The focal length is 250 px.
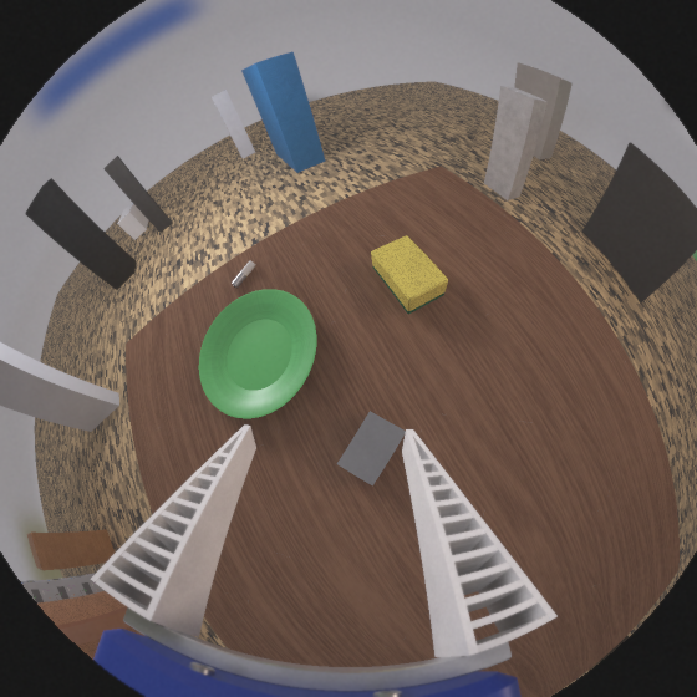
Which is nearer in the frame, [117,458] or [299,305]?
[299,305]

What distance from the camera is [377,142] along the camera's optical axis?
1645 mm

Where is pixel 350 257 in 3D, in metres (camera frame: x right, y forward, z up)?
(0.003, 0.365, 0.139)

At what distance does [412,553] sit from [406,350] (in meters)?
0.244

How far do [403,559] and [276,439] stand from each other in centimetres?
21.0

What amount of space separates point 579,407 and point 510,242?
0.279 m

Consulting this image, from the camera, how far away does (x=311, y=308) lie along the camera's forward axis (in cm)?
34.2

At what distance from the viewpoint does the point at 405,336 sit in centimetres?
30.4

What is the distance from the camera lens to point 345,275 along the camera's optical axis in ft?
1.158

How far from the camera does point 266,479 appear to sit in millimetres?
267

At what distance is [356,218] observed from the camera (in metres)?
0.396

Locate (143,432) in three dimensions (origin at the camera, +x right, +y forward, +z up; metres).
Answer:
(-0.358, 0.318, -0.147)

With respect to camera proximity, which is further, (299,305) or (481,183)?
(481,183)

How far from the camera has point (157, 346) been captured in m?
0.377

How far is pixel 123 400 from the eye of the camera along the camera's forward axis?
44.49 inches

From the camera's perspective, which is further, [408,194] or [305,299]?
[408,194]

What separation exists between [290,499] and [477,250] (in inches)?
17.07
